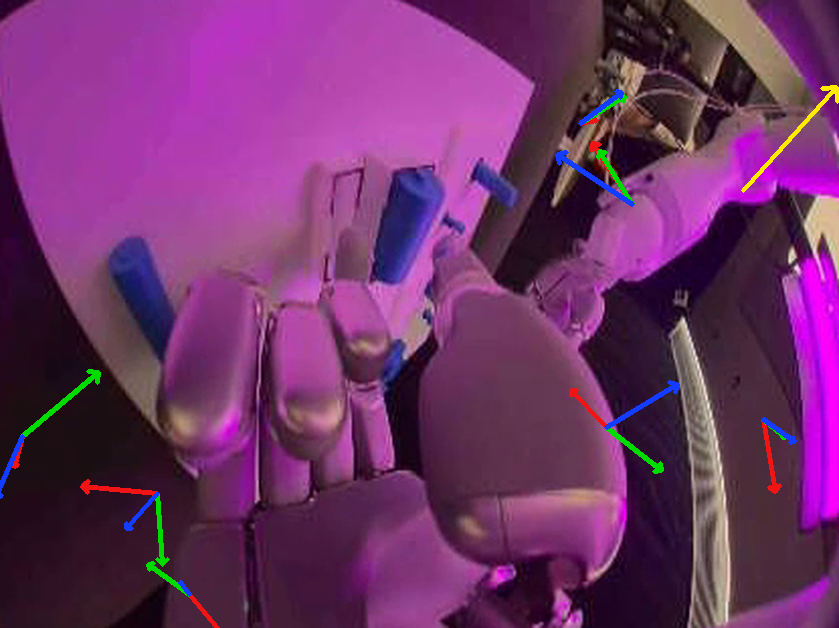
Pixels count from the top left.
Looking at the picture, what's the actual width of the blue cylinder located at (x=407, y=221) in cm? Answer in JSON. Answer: {"value_cm": 3.0}
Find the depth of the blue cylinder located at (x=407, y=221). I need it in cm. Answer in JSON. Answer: {"value_cm": 14.8}
